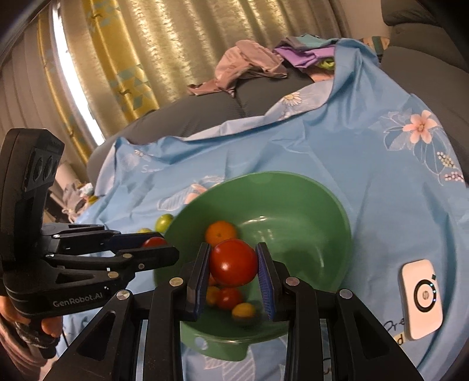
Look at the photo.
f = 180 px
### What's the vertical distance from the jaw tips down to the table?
About 0.10 m

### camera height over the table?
About 0.21 m

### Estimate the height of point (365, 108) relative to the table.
About 0.06 m

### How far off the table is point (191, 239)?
About 0.03 m

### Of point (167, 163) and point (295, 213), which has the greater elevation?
Point (295, 213)

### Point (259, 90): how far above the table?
About 0.13 m

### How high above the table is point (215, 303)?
About 0.02 m

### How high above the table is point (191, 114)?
About 0.12 m

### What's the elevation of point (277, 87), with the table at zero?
About 0.13 m

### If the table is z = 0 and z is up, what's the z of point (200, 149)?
About 0.00 m

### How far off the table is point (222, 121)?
About 0.06 m

